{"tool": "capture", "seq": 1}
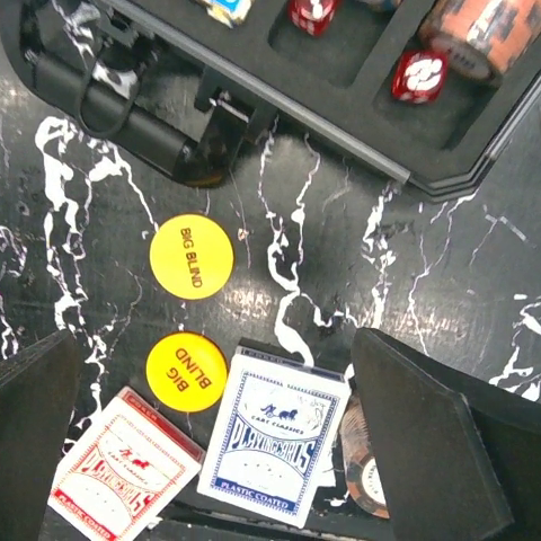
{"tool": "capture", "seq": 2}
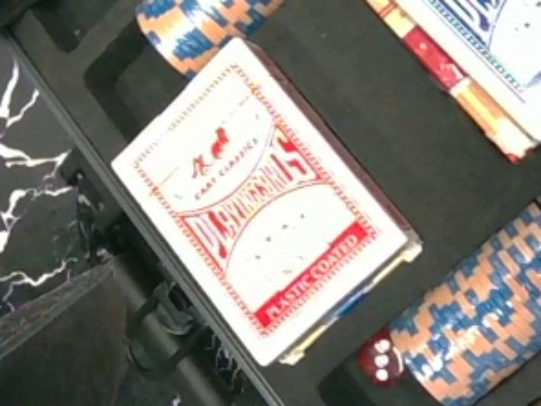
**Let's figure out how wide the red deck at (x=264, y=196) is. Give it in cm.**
9.0 centimeters

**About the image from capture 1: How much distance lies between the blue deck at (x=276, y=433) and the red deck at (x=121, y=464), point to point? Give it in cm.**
9.7 centimeters

